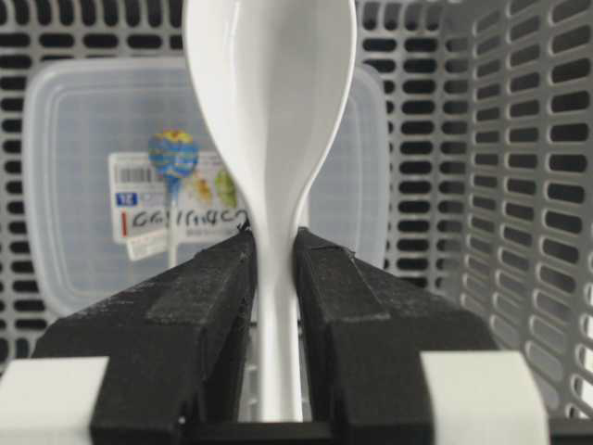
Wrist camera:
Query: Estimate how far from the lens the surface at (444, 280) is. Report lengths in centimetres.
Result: ~45.3 cm.
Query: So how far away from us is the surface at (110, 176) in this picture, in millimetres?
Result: ~351 mm.
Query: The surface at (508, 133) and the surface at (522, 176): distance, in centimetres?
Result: ~3.1 cm.
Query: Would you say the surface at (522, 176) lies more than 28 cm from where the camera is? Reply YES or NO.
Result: YES.
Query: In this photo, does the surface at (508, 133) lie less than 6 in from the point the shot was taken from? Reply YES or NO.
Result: NO.
